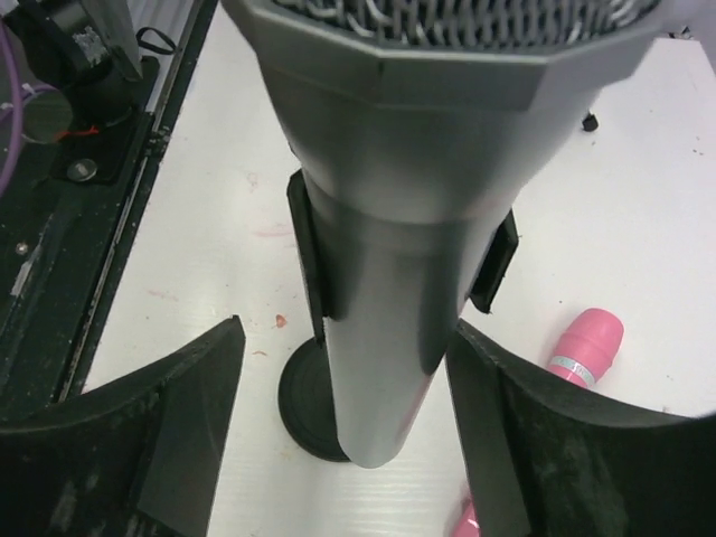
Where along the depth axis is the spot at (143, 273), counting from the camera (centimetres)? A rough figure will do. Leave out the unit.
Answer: 42
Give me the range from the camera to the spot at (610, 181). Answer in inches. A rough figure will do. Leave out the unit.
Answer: 20
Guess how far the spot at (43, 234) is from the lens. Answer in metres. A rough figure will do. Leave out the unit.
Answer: 0.43
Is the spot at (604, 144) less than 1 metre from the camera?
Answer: yes
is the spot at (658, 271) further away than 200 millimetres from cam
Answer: yes
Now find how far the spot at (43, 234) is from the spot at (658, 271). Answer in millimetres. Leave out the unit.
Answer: 628
